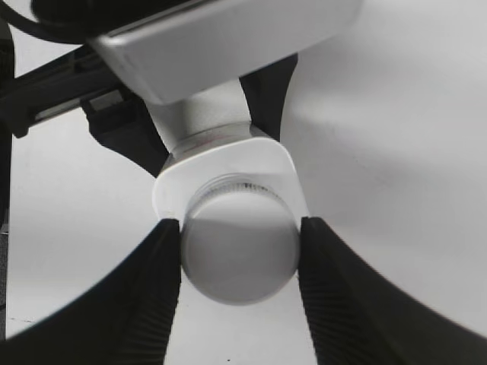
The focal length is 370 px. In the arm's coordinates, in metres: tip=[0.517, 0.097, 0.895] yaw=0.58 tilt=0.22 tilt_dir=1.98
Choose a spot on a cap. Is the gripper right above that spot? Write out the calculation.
Cap: at (240, 246)
Where the gripper would land: (241, 247)
Offset right in the picture ~ -0.001 m
Offset up in the picture ~ 0.003 m
Picture right, in the arm's axes = (cos(yaw), sin(yaw)) = (cos(0.58), sin(0.58)) = (0.836, 0.548)
Picture up, in the arm's axes = (-sin(yaw), cos(yaw)) = (-0.548, 0.836)
Move = offset right * picture right + offset up * picture up = -0.001 * (0.836, 0.548) + 0.003 * (-0.548, 0.836) = (-0.002, 0.002) m
Target = tip + move = (0.517, 0.097) + (-0.002, 0.002) = (0.515, 0.099) m
Length of the move = sqrt((-0.002)**2 + 0.002**2) = 0.003 m
Lined up (within 0.02 m)? 0.003 < 0.02, so yes
